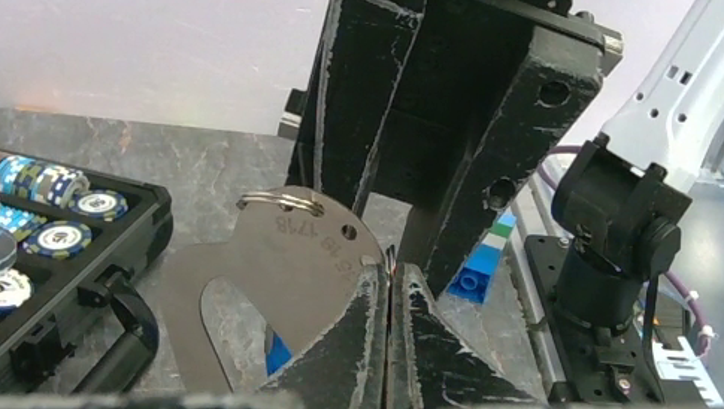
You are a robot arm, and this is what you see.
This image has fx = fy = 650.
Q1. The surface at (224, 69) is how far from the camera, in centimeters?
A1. Approximately 73.4 centimeters.

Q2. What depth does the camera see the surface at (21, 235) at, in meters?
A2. Approximately 0.448 meters.

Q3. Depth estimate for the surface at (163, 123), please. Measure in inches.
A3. Approximately 30.5 inches.

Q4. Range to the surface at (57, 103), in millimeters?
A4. Approximately 759 millimeters.

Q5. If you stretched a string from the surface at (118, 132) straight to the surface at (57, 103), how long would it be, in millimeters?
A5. Approximately 117 millimeters.

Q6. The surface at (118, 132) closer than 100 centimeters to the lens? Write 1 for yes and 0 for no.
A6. 1

